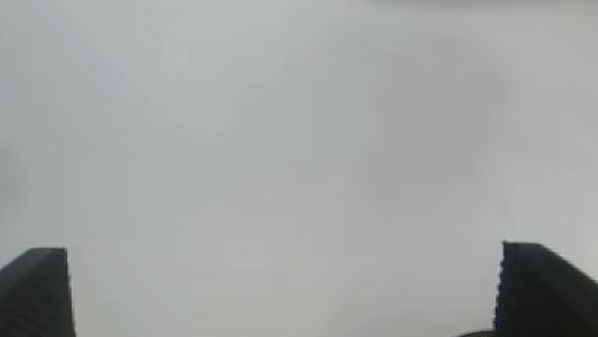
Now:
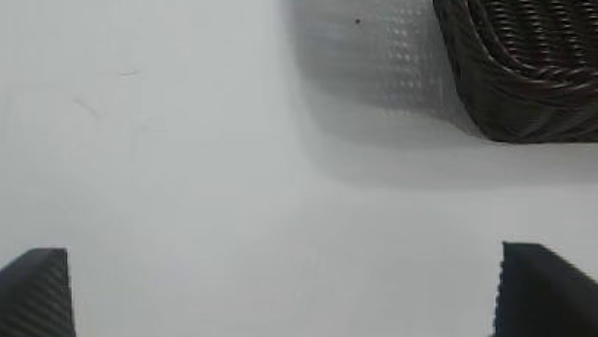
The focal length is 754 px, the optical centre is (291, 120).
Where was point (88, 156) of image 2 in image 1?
out of view
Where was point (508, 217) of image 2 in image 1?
[550, 41]
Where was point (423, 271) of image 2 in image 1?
[449, 106]
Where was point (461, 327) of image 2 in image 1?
[488, 169]
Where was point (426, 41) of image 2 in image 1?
out of view
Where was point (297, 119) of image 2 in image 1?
out of view
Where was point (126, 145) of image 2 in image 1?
out of view
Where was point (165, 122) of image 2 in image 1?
out of view
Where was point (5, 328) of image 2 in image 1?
on the gripper
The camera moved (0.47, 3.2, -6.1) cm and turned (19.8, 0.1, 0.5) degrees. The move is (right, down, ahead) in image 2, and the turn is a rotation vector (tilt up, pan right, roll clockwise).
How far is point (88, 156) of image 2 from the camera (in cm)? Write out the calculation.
Match in image 1: out of view, so can't triangulate
Estimated depth ≈ 41.8 cm
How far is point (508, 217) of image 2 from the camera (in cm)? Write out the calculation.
Match in image 1: (550, 41)
Lens distortion: small
With the camera's turn undone = (550, 41) rotated by (-19.8, -0.1, -0.5) degrees = (555, 303)
Disparity in y = 303 - 217 = 86 px
Pixels from centre = 303 - 120 = 183 px
Depth = (focal length · move down - pixels from centre · move ahead) / disparity = (754 · 3.2 - 183 · (-6.1)) / 86 = (2412.8 - (-1116.3)) / 86 = 3529.1 / 86 = 41.0 cm
